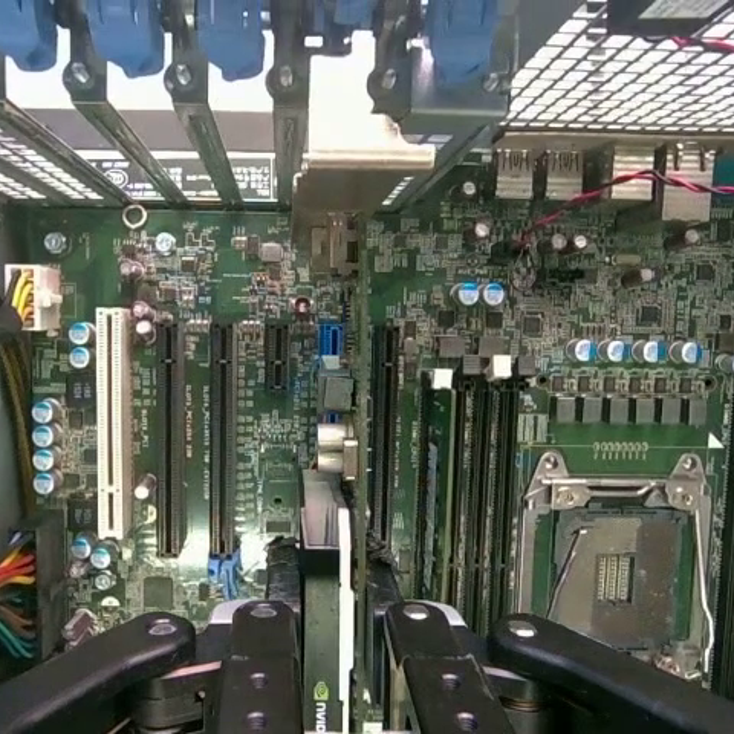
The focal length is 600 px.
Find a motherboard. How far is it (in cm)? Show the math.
Position in the image: (540, 390)
Opposite edges: (34, 372), (730, 435)
Size in pixels = sqrt((730 - 34)^2 + (435 - 372)^2) = 699 px
Actual size ≈ 27.4 cm
Depth = focal length * actual size / size in pixels = 600 * 27.4 / 699 = 23.5 cm
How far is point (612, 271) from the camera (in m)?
0.231
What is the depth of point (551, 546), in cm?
23.8
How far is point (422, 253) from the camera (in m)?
0.229
